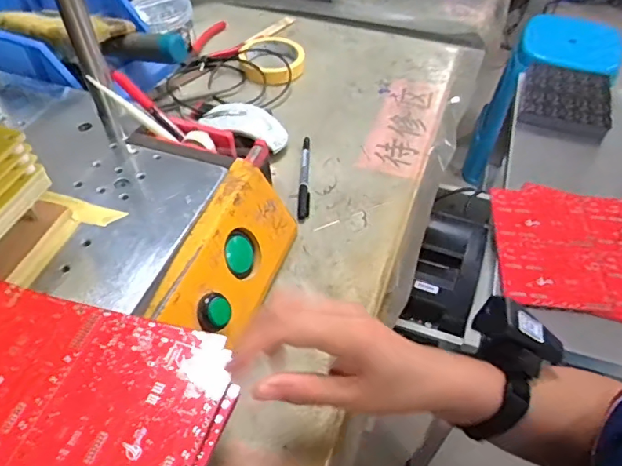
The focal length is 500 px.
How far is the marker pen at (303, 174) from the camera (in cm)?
60.6
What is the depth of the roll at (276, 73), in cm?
73.9
